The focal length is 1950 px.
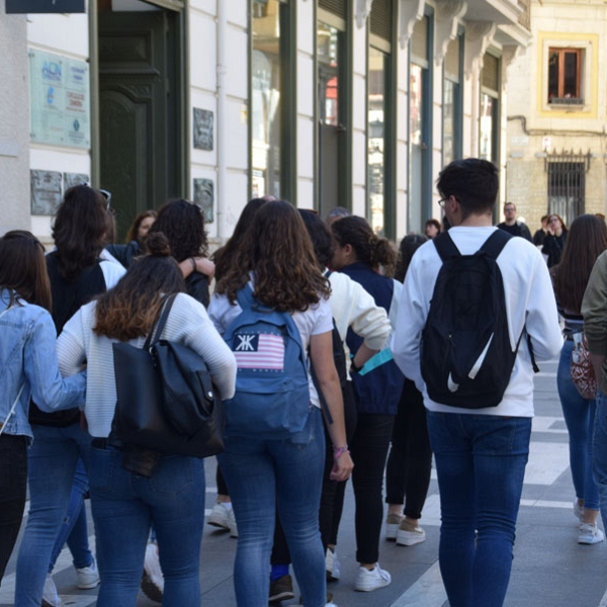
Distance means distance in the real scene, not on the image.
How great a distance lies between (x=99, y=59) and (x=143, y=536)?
1421cm

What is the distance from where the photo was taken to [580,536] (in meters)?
10.4

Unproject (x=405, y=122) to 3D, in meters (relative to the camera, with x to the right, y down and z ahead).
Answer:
(1.64, -2.92, 31.60)

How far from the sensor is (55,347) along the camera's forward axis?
692 centimetres

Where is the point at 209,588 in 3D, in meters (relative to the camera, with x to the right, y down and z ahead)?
(-0.43, 1.32, 9.05)

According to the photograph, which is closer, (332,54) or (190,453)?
(190,453)

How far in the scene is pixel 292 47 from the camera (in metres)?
24.2

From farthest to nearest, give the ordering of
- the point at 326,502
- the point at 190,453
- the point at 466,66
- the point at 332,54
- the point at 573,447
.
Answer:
the point at 466,66
the point at 332,54
the point at 573,447
the point at 326,502
the point at 190,453

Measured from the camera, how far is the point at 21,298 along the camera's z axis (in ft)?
23.5

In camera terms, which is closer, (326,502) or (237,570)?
(237,570)

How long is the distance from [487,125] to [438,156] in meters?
7.21

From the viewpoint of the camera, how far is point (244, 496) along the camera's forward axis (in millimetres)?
7091

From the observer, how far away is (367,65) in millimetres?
28782

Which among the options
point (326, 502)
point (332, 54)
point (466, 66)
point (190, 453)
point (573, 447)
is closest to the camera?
point (190, 453)

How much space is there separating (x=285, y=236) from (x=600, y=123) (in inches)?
2372

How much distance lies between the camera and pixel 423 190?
34795 millimetres

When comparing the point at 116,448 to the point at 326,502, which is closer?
the point at 116,448

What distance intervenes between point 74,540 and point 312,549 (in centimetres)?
202

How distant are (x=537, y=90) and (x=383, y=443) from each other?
58.4 meters

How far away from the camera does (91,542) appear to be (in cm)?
1052

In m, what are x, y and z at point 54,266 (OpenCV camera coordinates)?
(-1.04, -0.15, 8.14)

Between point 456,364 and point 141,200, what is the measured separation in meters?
13.4

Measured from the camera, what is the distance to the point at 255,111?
2289cm
